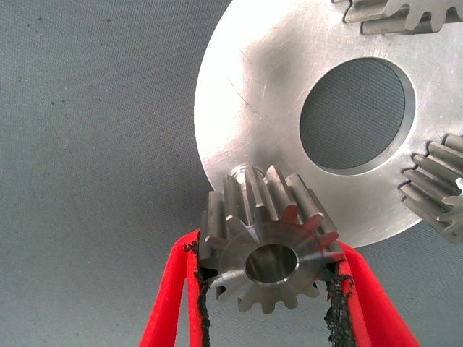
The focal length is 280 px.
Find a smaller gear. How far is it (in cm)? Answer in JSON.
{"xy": [268, 240], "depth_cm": 7.7}
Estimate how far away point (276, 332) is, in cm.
19.2
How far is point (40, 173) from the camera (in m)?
0.13
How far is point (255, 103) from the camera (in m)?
0.12
